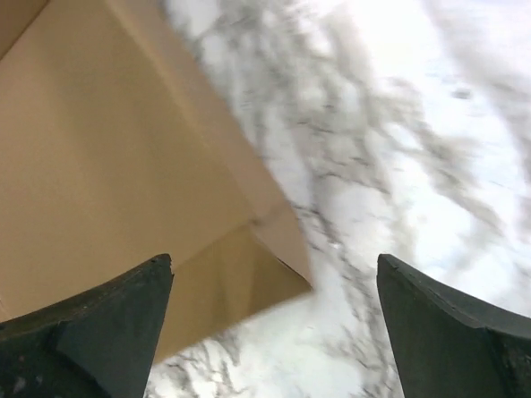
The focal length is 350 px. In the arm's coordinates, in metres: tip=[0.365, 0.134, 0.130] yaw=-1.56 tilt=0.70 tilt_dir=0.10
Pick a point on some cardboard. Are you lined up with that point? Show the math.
Cardboard: at (127, 165)
Where the gripper would land if lowered vertically: (290, 219)
Error right in the picture ≈ -0.121 m
Error up in the picture ≈ 0.041 m
Picture right, in the arm's axes = (cos(yaw), sin(yaw)) = (cos(-1.56), sin(-1.56)) = (0.011, -1.000)
Picture up, in the arm's axes = (-sin(yaw), cos(yaw)) = (1.000, 0.011)
Move = error right · picture right + error up · picture up = -0.121 · (0.011, -1.000) + 0.041 · (1.000, 0.011) = (0.040, 0.121) m
New position = tip + move = (0.365, 0.134) + (0.040, 0.121) = (0.405, 0.255) m
Length of the move = √(0.040² + 0.121²) = 0.127 m
Lined up (within 0.02 m)? 0.127 ≥ 0.02, so no
